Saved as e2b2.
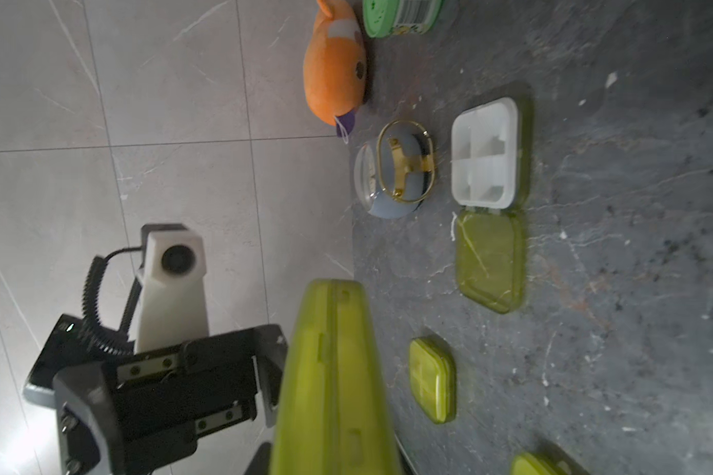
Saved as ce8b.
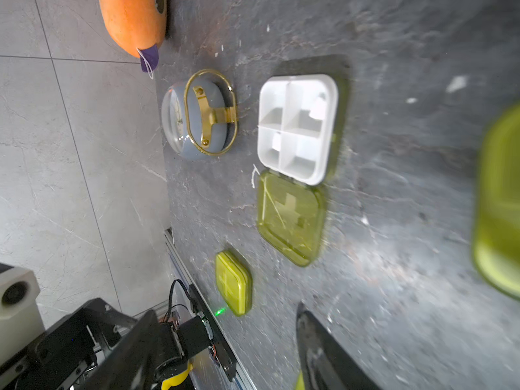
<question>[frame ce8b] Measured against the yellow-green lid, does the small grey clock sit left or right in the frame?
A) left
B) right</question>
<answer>A</answer>
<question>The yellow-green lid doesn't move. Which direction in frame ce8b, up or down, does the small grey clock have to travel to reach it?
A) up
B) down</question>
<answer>B</answer>
